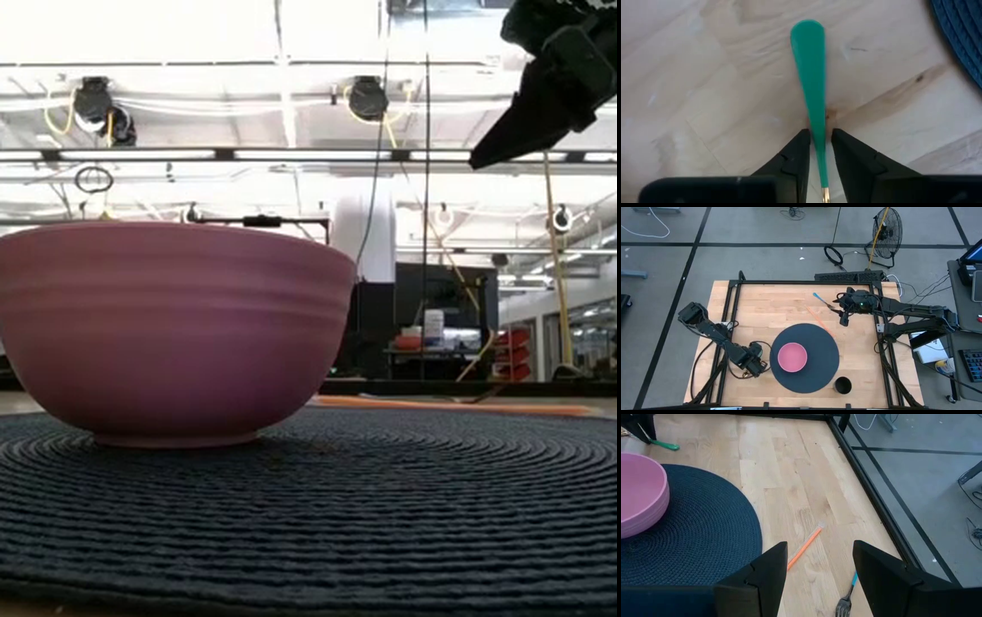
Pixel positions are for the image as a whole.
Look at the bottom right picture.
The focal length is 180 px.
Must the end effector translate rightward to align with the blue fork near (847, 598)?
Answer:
Yes.
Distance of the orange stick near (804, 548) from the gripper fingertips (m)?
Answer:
0.236m.
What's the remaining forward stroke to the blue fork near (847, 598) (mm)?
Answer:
141mm.
